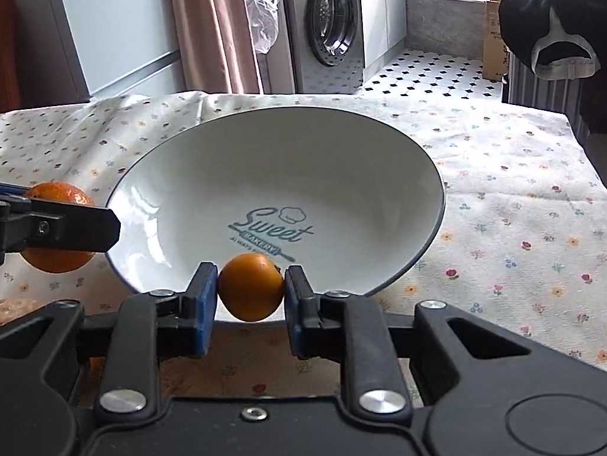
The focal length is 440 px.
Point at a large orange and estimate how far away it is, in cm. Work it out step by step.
Location: (249, 281)
Edges: (230, 260), (271, 313)
Apparent size = sqrt((271 - 230)**2 + (313 - 260)**2) = 67 px
Real size ~ 2.0 cm
Depth = focal length * real size / apparent size = 440 * 2.0 / 67 = 13.1 cm
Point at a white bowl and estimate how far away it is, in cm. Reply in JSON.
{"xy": [334, 193], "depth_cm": 29.6}
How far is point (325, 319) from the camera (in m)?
0.098
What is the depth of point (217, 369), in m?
0.201
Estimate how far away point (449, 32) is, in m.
2.379
